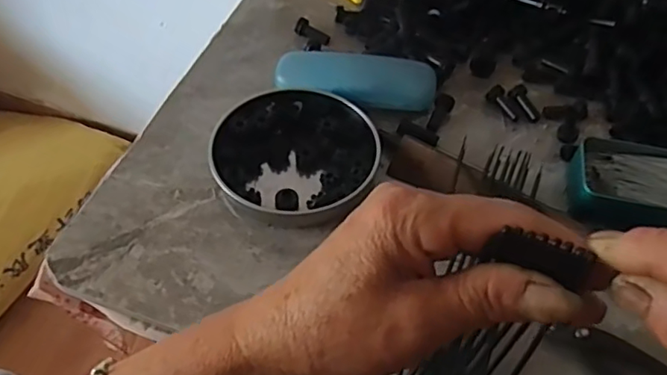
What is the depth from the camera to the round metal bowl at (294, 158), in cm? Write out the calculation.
Edge pixels: (208, 155), (381, 155)
True size across the view ~ 14.8 cm
Apparent size = 381 - 208 = 173 px
Focal length ~ 580 px
Depth = focal length * true size / apparent size = 580 * 14.8 / 173 = 49.6 cm
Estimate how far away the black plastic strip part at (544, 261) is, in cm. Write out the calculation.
Edge pixels: (486, 241), (591, 274)
True size across the view ~ 4.0 cm
Apparent size = sqrt((591 - 486)**2 + (274 - 241)**2) = 110 px
Depth = focal length * true size / apparent size = 580 * 4.0 / 110 = 21.1 cm
